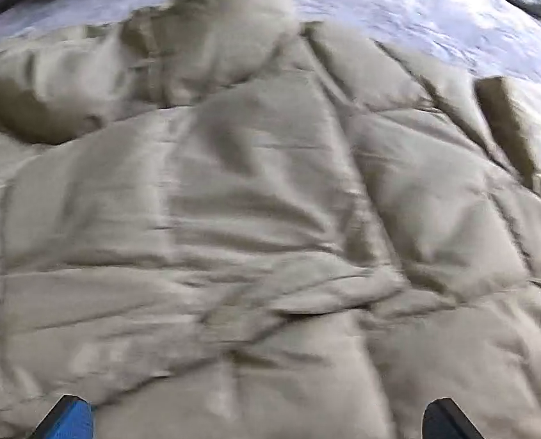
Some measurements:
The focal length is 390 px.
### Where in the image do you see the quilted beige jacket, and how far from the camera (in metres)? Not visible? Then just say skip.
<251, 246>, 0.182m

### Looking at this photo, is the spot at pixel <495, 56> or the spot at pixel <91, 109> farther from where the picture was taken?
the spot at pixel <495, 56>

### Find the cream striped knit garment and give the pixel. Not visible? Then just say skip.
skip

